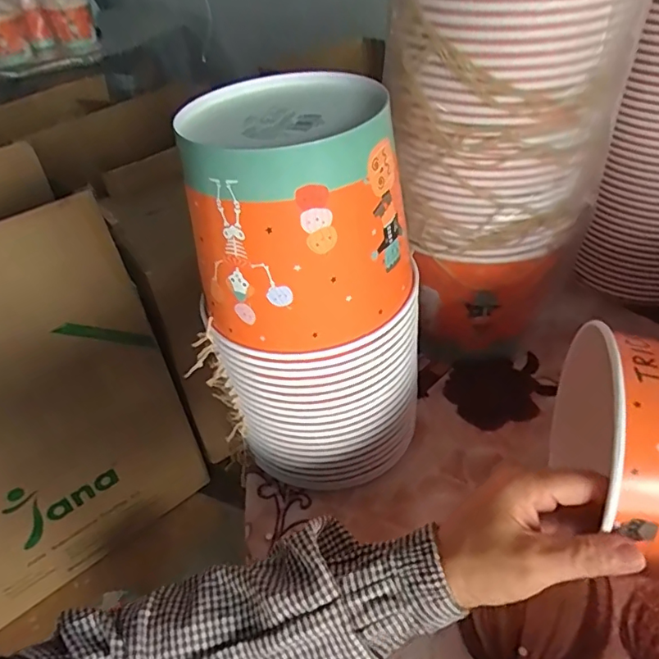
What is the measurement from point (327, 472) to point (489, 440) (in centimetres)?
14.6

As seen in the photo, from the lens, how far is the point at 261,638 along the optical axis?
0.299 metres

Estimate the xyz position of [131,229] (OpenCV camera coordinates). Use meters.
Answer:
(-0.411, -0.207, 1.095)

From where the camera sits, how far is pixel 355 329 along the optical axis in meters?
0.344

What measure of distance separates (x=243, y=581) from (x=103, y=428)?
0.818 m

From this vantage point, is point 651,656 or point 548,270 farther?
point 548,270

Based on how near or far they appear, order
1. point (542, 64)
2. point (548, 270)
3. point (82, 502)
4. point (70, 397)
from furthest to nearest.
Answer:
point (82, 502) > point (70, 397) > point (548, 270) > point (542, 64)

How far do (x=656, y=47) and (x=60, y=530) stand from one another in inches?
49.24

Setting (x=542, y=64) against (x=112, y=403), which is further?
(x=112, y=403)

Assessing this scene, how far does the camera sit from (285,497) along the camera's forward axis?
1.429 ft

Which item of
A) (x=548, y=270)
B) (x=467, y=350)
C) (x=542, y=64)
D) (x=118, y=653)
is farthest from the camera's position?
(x=467, y=350)

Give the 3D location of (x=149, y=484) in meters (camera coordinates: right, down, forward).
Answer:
(-0.412, 0.354, 1.209)

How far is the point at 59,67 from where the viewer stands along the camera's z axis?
65.92 inches

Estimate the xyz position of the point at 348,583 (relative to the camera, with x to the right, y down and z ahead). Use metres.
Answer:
(0.011, 0.148, 0.307)

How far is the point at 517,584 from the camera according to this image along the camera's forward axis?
0.279 metres

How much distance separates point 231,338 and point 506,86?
0.815ft

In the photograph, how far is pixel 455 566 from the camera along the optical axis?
29.3 centimetres

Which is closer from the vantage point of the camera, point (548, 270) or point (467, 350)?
point (548, 270)

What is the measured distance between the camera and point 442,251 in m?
0.457

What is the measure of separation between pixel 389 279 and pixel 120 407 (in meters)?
0.848

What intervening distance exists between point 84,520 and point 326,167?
1.104 m

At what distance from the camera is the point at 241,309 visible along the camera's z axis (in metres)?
0.336

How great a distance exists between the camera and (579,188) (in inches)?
16.20
